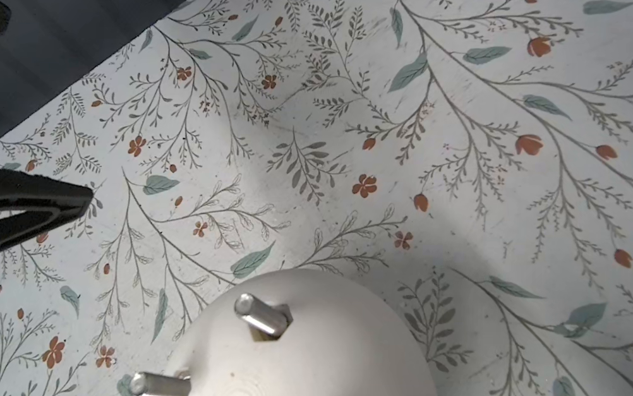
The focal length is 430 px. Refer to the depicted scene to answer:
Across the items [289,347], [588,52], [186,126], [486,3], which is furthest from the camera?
[186,126]

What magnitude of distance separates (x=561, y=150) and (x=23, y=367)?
1.278 ft

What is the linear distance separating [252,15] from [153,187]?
0.570 ft

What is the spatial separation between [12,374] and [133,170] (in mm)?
163

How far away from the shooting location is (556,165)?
0.254 meters

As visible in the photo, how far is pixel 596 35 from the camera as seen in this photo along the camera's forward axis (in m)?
0.283

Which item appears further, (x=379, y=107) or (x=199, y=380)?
(x=379, y=107)

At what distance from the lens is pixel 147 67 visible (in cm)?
41.0

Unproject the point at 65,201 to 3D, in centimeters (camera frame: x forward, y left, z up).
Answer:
(15.0, 8.7, -0.2)

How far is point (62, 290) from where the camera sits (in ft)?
1.067

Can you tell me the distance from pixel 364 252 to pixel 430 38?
0.164 metres

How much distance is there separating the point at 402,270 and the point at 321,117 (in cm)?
12.8

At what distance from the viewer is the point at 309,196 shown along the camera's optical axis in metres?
0.296

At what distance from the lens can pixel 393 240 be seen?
0.868 feet

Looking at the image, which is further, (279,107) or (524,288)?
(279,107)

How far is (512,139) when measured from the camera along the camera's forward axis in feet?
0.884

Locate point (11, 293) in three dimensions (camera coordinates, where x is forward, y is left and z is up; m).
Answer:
(0.339, 0.242, -0.071)

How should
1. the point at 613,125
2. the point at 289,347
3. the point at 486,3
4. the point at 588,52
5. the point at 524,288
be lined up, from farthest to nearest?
1. the point at 486,3
2. the point at 588,52
3. the point at 613,125
4. the point at 524,288
5. the point at 289,347

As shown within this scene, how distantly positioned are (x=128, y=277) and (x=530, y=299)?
0.268m

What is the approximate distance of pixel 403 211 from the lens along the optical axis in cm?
27.1

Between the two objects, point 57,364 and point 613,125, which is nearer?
point 613,125

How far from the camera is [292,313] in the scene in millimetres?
151

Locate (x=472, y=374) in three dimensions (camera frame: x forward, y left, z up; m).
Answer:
(0.220, -0.083, -0.087)
